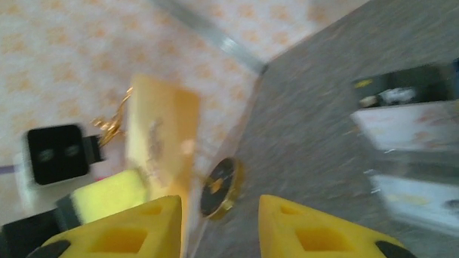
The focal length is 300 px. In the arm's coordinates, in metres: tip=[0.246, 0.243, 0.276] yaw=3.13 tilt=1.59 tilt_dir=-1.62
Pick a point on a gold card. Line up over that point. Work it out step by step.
Gold card: pixel (162, 109)
Where the gripper would land: below the image
Offset right in the image ≈ -0.009 m
Offset up in the image ≈ 0.055 m
Image right, in the arm's axes = (cos(yaw), sin(yaw)) = (cos(3.13), sin(3.13)) = (-1.000, 0.012)
Image up, in the arm's axes = (-sin(yaw), cos(yaw)) = (-0.012, -1.000)
Move = offset right × image right + offset up × image up = -0.009 × (-1.000, 0.012) + 0.055 × (-0.012, -1.000) = (0.008, -0.055) m
Goal = tip + move = (0.246, 0.243) + (0.008, -0.055) = (0.254, 0.188) m
Distance to move = √(0.008² + (-0.055)²) = 0.056 m
Lined up already (within 0.02 m)? 0.056 ≥ 0.02, so no
